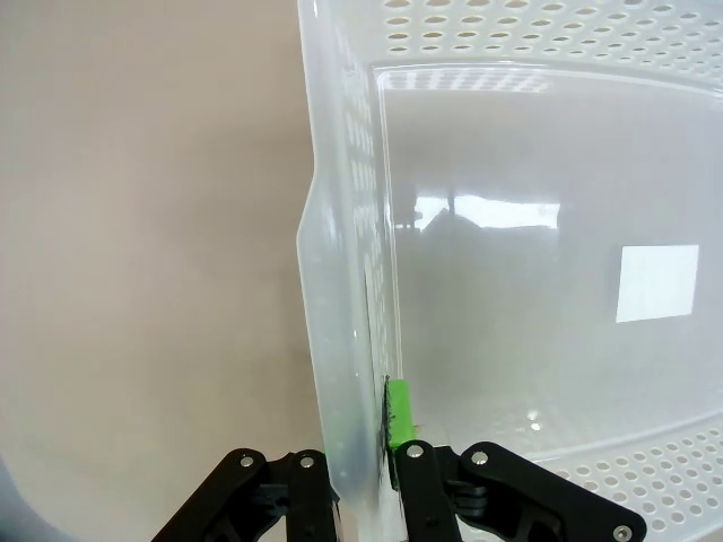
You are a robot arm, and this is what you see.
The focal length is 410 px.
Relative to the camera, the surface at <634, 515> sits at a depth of 6.4 cm.
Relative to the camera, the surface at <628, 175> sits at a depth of 14.8 cm.
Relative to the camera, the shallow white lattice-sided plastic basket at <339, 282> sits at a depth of 8.9 cm.
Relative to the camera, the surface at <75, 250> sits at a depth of 19.6 cm.
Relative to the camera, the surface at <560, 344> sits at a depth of 17.0 cm.
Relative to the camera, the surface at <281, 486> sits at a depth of 9.2 cm.
